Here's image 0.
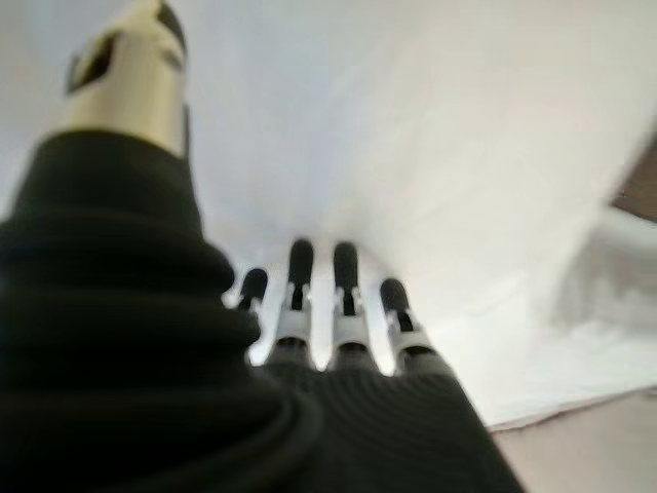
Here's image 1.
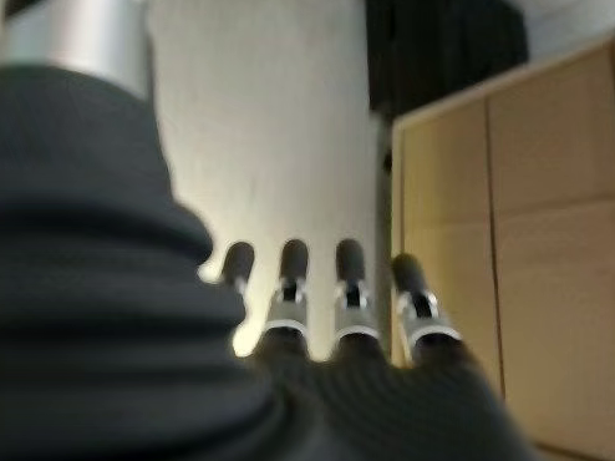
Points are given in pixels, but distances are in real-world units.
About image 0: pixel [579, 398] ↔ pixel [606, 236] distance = 256 mm
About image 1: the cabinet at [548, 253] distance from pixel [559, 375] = 106 mm
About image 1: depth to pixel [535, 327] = 348 mm
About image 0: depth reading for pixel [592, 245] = 269 mm
